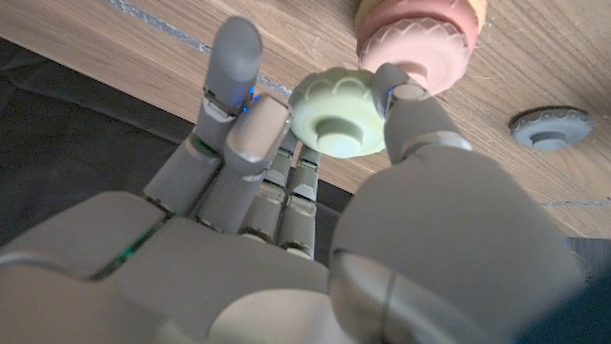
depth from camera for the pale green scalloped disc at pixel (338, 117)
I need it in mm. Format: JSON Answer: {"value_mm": 132}
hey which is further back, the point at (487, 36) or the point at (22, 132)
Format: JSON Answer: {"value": "point at (22, 132)"}
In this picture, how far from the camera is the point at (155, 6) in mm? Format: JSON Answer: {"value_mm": 271}
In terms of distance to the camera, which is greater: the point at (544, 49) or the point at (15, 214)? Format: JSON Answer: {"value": "point at (15, 214)"}
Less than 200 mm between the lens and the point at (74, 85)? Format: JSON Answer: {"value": false}
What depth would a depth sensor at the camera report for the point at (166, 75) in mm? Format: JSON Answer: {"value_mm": 390}
